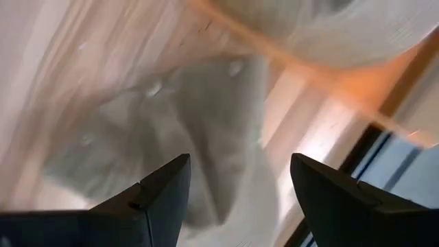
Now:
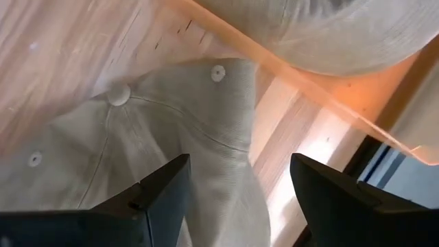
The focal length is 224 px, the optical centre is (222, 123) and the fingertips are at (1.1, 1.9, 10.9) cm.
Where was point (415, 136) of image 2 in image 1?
[415, 122]
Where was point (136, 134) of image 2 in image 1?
[166, 119]
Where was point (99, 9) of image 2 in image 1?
[134, 15]
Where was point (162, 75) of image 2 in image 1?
[187, 69]
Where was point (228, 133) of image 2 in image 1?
[240, 122]
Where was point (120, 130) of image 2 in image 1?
[152, 116]
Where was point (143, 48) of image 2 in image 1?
[169, 46]
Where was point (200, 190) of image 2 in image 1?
[218, 166]
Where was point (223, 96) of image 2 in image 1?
[237, 91]
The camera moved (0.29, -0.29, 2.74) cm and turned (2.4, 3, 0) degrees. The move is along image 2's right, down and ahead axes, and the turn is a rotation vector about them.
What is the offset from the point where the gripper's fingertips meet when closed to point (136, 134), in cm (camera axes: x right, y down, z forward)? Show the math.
Match in image 1: (166, 119)
Lens distortion: small
With the camera's turn undone = (166, 119) rotated by (-2.4, -3, 0) degrees = (153, 128)
Shift in x = 153 − 136 = 17 px
Pixels from centre = 153 − 222 = -69 px
Depth = (focal length × move right − pixels from centre × move ahead) / shift = (224 × 0.29 − (-69) × 2.74) / 17 = (64.96 − (-189.06)) / 17 = 254.02 / 17 = 14.9 cm
Right of the camera = (x − centre x) × depth / focal length = (136 − 222) × 14.9 / 224 = -5.7 cm
Down from the camera = (y − centre y) × depth / focal length = (134 − 123) × 14.9 / 224 = 0.7 cm
Offset = (right, down, depth) − fingertips = (-5.7, 0.7, 14.9) − (1.1, 1.9, 10.9) = (-6.8, -1.2, 4.0) cm
Between the fingers? no
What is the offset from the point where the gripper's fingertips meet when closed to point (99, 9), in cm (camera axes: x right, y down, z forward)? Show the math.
Match in image 1: (134, 15)
Lens distortion: small
With the camera's turn undone = (134, 15) rotated by (-2.4, -3, 0) degrees = (122, 24)
Shift in x = 122 − 99 = 23 px
Pixels from centre = 122 − 222 = -100 px
Depth = (focal length × move right − pixels from centre × move ahead) / shift = (224 × 0.29 − (-100) × 2.74) / 23 = (64.96 − (-274)) / 23 = 338.96 / 23 = 14.7 cm
Right of the camera ≈ -8.2 cm
Down from the camera ≈ -7.6 cm
Offset = (right, down, depth) − fingertips = (-8.2, -7.6, 14.7) − (1.1, 1.9, 10.9) = (-9.3, -9.5, 3.8) cm
Between the fingers? no
